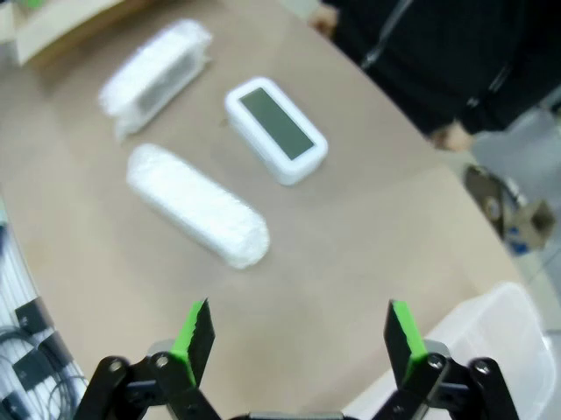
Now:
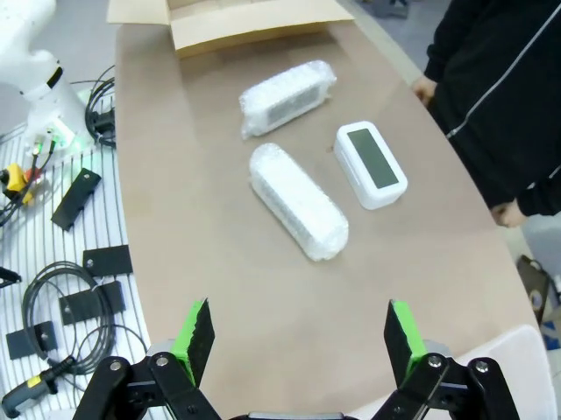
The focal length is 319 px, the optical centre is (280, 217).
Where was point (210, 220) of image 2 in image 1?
[111, 251]
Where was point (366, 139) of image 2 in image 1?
[264, 101]
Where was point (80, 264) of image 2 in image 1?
[17, 325]
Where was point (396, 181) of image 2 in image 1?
[312, 144]
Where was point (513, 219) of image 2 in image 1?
[457, 141]
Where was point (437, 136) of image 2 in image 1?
[351, 72]
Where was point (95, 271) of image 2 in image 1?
[33, 328]
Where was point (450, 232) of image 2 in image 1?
[390, 183]
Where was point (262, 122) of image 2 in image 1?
[135, 116]
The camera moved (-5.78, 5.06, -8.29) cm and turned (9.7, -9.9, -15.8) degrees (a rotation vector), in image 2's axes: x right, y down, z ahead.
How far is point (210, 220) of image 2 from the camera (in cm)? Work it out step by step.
In image 1: (111, 251)
Lens distortion: too large to triangulate
Depth ≈ 47.0 cm
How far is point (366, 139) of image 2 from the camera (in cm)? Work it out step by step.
In image 1: (264, 101)
Lens distortion: too large to triangulate
Depth ≈ 48.3 cm
